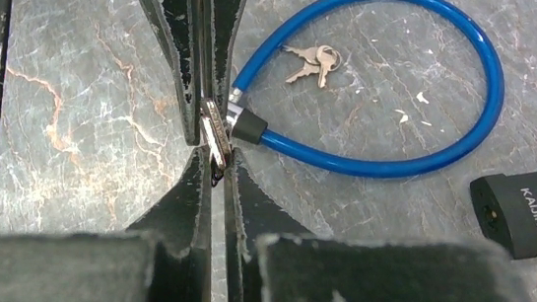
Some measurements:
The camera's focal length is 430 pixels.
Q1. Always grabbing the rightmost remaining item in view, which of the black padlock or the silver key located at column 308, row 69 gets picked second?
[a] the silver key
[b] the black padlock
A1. a

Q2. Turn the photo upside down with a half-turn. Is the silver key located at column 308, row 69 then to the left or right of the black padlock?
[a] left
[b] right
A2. b

